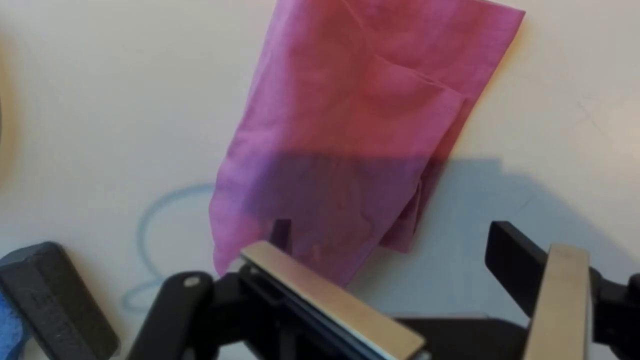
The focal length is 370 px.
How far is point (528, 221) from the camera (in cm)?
27.4
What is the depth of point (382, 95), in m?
0.250
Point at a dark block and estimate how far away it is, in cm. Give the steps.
Location: (60, 300)
Edges: (27, 326), (87, 289)
Apparent size = sqrt((87 - 27)^2 + (326 - 289)^2) = 70 px
Actual size ≈ 6.1 cm
Depth = focal length * actual size / apparent size = 370 * 6.1 / 70 = 32.2 cm
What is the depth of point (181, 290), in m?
0.099
